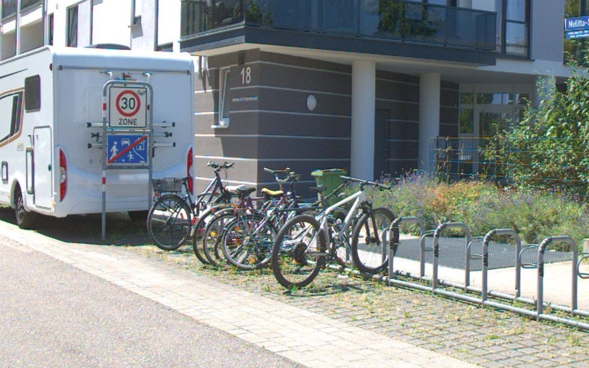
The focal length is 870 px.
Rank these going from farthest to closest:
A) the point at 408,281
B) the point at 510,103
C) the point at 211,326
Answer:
the point at 510,103 → the point at 408,281 → the point at 211,326

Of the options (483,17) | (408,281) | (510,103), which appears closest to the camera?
(408,281)

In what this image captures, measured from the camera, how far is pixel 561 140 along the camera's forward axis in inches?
546

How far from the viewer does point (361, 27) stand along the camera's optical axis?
1960 centimetres

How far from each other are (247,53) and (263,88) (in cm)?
95

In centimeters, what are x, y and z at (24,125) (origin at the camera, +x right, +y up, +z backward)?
(-445, 92, -1461)

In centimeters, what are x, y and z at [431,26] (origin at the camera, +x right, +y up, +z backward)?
(345, 378, -2175)

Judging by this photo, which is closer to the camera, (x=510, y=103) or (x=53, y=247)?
(x=53, y=247)

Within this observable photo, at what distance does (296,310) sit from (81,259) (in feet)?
13.8

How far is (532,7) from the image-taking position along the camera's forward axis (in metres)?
22.9

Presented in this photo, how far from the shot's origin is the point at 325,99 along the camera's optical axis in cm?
2098

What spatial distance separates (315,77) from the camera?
20615 mm

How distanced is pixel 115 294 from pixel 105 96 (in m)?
4.91

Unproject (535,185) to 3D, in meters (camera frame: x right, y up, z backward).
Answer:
(3.62, -0.02, -13.00)

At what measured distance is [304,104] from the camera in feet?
66.7

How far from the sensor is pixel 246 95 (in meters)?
19.5

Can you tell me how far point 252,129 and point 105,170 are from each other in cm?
681

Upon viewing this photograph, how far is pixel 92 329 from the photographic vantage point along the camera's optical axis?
6.95 metres

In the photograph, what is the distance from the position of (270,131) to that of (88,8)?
12722 millimetres

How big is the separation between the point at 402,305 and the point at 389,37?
13947mm

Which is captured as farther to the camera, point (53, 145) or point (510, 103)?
point (510, 103)

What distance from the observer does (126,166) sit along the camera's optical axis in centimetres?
1355

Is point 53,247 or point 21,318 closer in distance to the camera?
point 21,318
